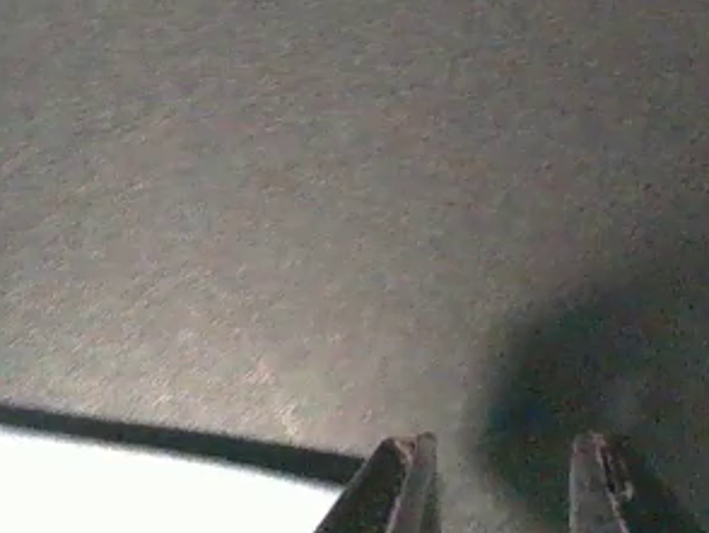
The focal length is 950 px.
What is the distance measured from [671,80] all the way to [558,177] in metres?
0.016

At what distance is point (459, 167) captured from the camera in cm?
10.6

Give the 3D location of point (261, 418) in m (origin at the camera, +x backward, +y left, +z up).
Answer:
(-0.117, 0.011, -0.018)

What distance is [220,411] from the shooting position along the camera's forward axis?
0.119 meters

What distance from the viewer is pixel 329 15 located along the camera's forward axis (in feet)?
0.356

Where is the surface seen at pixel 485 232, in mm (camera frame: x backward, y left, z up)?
(-106, -15, 4)

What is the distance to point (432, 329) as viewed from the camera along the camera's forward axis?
10.9cm

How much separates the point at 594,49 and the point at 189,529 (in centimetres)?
7.4

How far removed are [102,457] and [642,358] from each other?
0.066m

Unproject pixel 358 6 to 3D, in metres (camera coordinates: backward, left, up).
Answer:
(-0.107, 0.000, 0.030)

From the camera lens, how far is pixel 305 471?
116 mm

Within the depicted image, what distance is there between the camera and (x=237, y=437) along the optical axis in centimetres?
11.9

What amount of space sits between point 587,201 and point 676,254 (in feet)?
0.037

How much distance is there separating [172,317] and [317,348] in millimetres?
19

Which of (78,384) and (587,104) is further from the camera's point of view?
(78,384)

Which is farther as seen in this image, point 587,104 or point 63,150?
point 63,150

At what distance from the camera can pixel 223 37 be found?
11.3 cm

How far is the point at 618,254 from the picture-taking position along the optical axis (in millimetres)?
102

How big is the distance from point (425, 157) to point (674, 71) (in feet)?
0.096

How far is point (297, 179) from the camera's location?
0.368 feet
